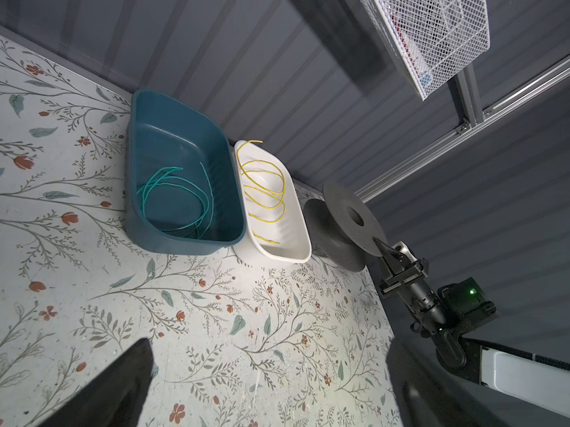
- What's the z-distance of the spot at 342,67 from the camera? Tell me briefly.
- The camera is separated from the spot at 342,67 by 50.6 centimeters.
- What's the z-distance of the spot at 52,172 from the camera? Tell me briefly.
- The camera is separated from the spot at 52,172 by 26.4 centimeters.
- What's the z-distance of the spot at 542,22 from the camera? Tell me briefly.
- The camera is separated from the spot at 542,22 by 53.7 centimeters.
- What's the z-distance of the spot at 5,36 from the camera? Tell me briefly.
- The camera is separated from the spot at 5,36 by 30.2 centimeters.
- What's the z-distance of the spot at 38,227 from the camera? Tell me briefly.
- The camera is separated from the spot at 38,227 by 23.2 centimeters.
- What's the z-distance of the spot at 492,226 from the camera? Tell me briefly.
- The camera is separated from the spot at 492,226 by 67.5 centimeters.
